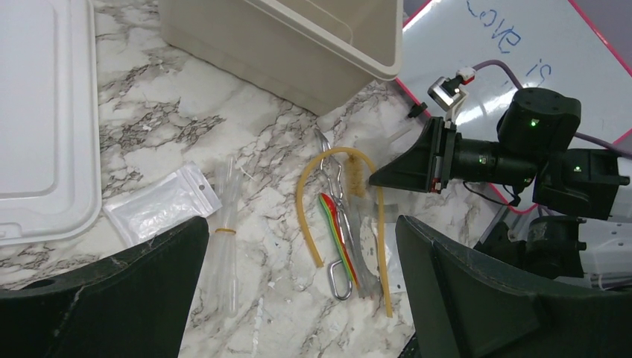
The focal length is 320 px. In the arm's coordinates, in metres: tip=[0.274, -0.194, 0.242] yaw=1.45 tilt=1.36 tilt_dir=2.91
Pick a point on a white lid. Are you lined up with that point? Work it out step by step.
White lid: pixel (38, 112)
Where the gripper would land if lowered straight down: (204, 289)
Offset right in the picture ≈ -0.176 m
Offset up in the picture ≈ 0.142 m
Picture right, in the arm's axes = (cos(yaw), sin(yaw)) = (cos(1.45), sin(1.45)) = (0.121, 0.993)
Picture up, in the arm's axes = (-sin(yaw), cos(yaw)) = (-0.993, 0.121)
Move = offset right * picture right + offset up * picture up = -0.176 * (0.121, 0.993) + 0.142 * (-0.993, 0.121) = (-0.162, -0.158) m
Target = tip + move = (0.274, -0.194) + (-0.162, -0.158) = (0.112, -0.352) m
Distance to move = sqrt((-0.162)^2 + (-0.158)^2) = 0.226 m
Lined up (within 0.02 m)? 0.226 >= 0.02, so no
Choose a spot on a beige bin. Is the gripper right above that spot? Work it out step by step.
Beige bin: pixel (247, 45)
Where the gripper would land if lowered straight down: (204, 289)
Offset right in the picture ≈ -0.009 m, after correcting for the viewing angle (in raw pixels, the point is right of the landing spot)
Offset up in the picture ≈ 0.256 m
Picture right, in the arm's axes = (cos(yaw), sin(yaw)) = (cos(1.45), sin(1.45)) = (0.121, 0.993)
Picture up, in the arm's axes = (-sin(yaw), cos(yaw)) = (-0.993, 0.121)
Move = offset right * picture right + offset up * picture up = -0.009 * (0.121, 0.993) + 0.256 * (-0.993, 0.121) = (-0.255, 0.022) m
Target = tip + move = (0.274, -0.194) + (-0.255, 0.022) = (0.019, -0.172) m
Distance to move = sqrt((-0.255)^2 + 0.022^2) = 0.256 m
Lined up (within 0.02 m)? 0.256 >= 0.02, so no
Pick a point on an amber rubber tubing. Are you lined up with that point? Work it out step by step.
Amber rubber tubing: pixel (300, 202)
Where the gripper would land if lowered straight down: (204, 289)
Offset right in the picture ≈ 0.103 m
Offset up in the picture ≈ 0.114 m
Picture right, in the arm's axes = (cos(yaw), sin(yaw)) = (cos(1.45), sin(1.45)) = (0.121, 0.993)
Picture up, in the arm's axes = (-sin(yaw), cos(yaw)) = (-0.993, 0.121)
Move = offset right * picture right + offset up * picture up = 0.103 * (0.121, 0.993) + 0.114 * (-0.993, 0.121) = (-0.101, 0.116) m
Target = tip + move = (0.274, -0.194) + (-0.101, 0.116) = (0.173, -0.078) m
Distance to move = sqrt((-0.101)^2 + 0.116^2) = 0.154 m
Lined up (within 0.02 m)? 0.154 >= 0.02, so no
